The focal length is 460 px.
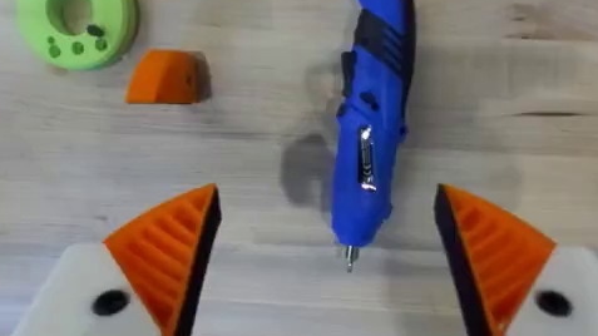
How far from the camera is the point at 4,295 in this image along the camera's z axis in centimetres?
43.2

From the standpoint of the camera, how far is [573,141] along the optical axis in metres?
0.365

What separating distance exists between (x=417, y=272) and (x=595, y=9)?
10.05 inches

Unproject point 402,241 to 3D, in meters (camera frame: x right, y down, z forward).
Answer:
(0.090, 0.064, 0.391)

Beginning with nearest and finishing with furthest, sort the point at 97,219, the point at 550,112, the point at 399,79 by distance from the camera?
1. the point at 399,79
2. the point at 550,112
3. the point at 97,219

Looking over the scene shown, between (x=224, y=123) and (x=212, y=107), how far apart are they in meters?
0.017

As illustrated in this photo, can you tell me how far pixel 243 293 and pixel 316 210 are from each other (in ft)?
0.331

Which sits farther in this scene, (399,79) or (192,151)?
(192,151)

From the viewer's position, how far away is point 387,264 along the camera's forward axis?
39.5 cm

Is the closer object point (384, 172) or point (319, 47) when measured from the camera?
point (384, 172)

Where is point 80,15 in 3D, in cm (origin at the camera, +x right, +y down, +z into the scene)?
(-17.5, -12.3, 38.5)

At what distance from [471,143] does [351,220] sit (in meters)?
0.122

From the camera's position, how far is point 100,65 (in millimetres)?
383

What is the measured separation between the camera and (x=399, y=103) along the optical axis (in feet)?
1.118

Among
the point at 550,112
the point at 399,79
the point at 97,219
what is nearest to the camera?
the point at 399,79

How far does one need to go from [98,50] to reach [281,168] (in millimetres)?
169

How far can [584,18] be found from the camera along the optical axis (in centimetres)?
35.1

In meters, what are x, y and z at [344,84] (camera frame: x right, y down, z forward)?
(0.035, -0.064, 0.351)

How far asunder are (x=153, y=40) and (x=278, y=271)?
0.221 metres

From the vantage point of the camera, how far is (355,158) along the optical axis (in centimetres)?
34.2

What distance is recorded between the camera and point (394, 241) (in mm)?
391

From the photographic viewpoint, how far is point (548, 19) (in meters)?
0.353

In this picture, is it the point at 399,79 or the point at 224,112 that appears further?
the point at 224,112
